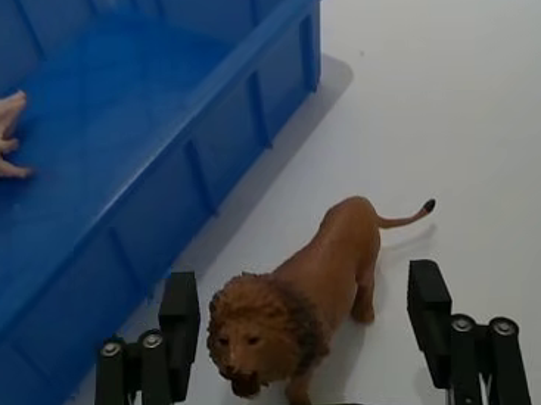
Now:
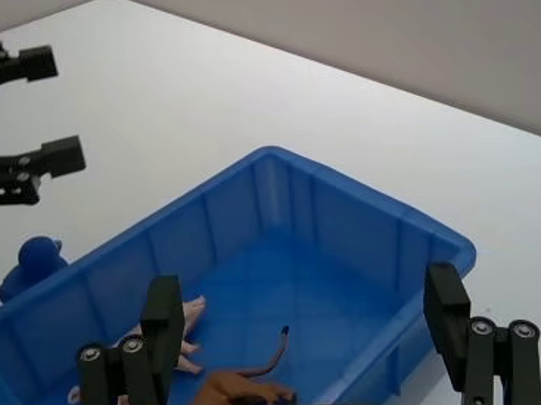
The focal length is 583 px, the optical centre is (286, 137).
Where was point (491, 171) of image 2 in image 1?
out of view
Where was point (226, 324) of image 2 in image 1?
[63, 118]
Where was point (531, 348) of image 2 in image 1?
on the gripper
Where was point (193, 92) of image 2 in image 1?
out of view
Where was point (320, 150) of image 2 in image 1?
out of view
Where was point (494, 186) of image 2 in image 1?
out of view
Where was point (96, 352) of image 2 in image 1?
on the gripper
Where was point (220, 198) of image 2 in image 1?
out of view
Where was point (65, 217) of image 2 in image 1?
out of view
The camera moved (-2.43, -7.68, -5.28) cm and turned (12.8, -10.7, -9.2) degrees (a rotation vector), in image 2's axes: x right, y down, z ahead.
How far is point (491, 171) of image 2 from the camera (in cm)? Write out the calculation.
In image 1: out of view, so can't triangulate
Estimated depth ≈ 50.4 cm
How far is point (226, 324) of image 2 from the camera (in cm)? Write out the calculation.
In image 1: (63, 118)
Lens distortion: small
Corrected for the turn = (63, 118) rotated by (-12.8, 10.7, 9.2) degrees = (174, 221)
Parallax in y = 221 − 324 = -103 px
Pixels from centre = 221 − 137 = 84 px
Depth = (focal length × move down − pixels from centre × move ahead) / parallax = (583 × (-7.68) − 84 × (-5.28)) / (-103) = (-4477.44 − (-443.52)) / (-103) = -4033.92 / (-103) = 39.2 cm
